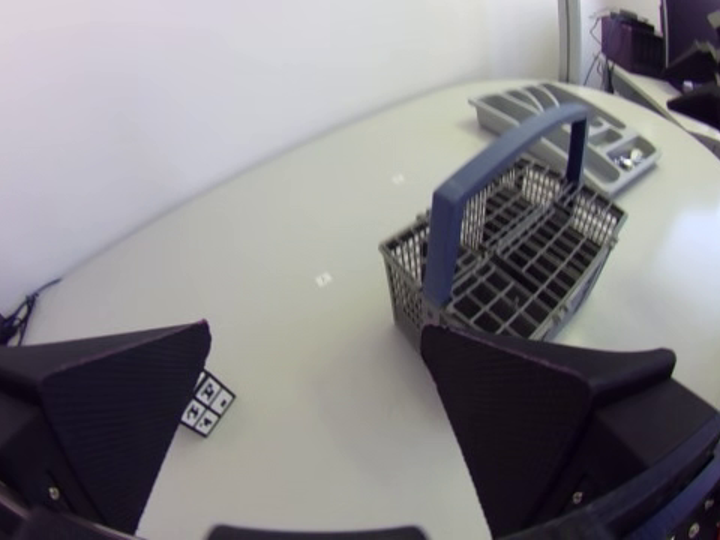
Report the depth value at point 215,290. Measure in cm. It's 44.6 centimeters away.
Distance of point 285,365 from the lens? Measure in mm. 353 millimeters or so.
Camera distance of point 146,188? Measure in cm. I'd estimate 56.7 centimeters.
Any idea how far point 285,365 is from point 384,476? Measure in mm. It comes to 160 millimeters.
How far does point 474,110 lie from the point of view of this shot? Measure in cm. 70.2 centimeters.
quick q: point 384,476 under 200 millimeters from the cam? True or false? False.
